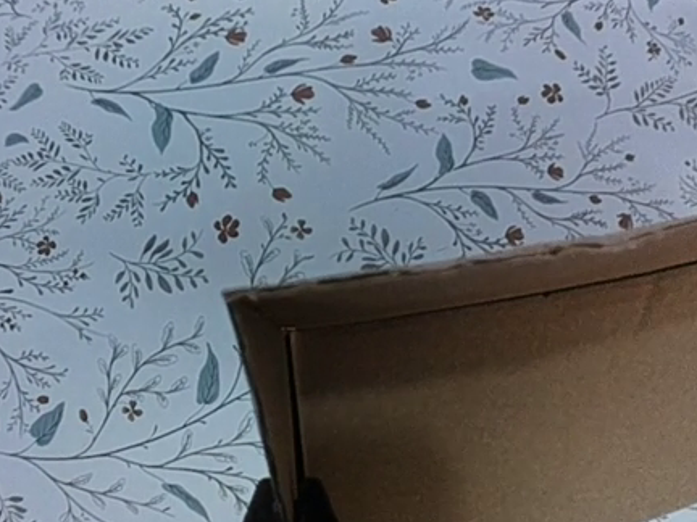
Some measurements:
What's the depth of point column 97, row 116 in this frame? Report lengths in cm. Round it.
about 36 centimetres
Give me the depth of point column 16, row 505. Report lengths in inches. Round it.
about 11 inches
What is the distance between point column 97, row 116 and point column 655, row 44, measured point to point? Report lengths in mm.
about 427 millimetres
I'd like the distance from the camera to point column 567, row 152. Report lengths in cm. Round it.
about 34 centimetres
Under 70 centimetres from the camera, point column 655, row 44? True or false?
true
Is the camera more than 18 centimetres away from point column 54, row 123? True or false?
true
